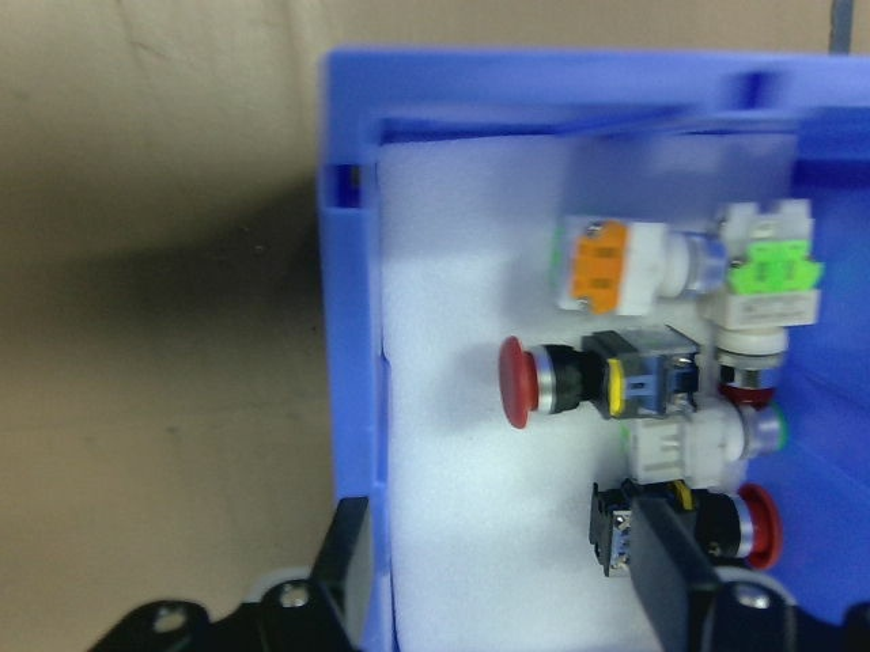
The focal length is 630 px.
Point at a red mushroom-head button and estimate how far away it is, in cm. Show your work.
Position in the image: (517, 382)
Edges: (517, 338), (517, 427)
Size in pixels = 427 - 338 = 89 px
Physical size ~ 3.7 cm
Distance from the camera = focal length * physical size / size in pixels = 630 * 3.7 / 89 = 26.2 cm
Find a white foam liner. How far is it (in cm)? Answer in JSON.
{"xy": [462, 408], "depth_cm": 30.0}
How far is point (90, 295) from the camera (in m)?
0.290
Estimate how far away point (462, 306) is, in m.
0.289
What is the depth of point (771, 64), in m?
0.140
